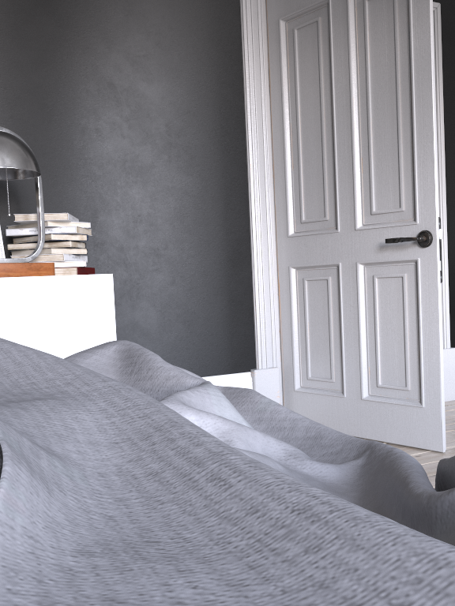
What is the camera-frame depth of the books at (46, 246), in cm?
311.6
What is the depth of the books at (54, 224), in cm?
313.2
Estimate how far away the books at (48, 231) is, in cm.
311.7
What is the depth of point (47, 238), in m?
3.097
